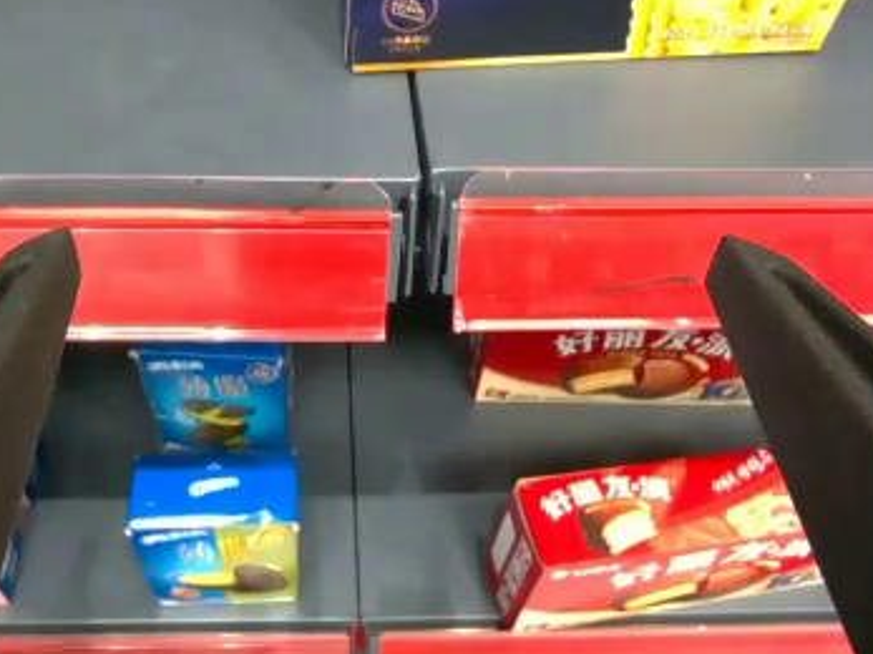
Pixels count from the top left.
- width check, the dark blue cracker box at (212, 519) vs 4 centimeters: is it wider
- Yep.
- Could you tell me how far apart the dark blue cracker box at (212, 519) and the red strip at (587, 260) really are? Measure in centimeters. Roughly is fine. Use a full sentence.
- A straight line from the dark blue cracker box at (212, 519) to the red strip at (587, 260) would be 30 centimeters long.
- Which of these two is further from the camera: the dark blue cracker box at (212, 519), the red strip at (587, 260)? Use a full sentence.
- Between the dark blue cracker box at (212, 519) and the red strip at (587, 260), the object deeper in the scene is the dark blue cracker box.
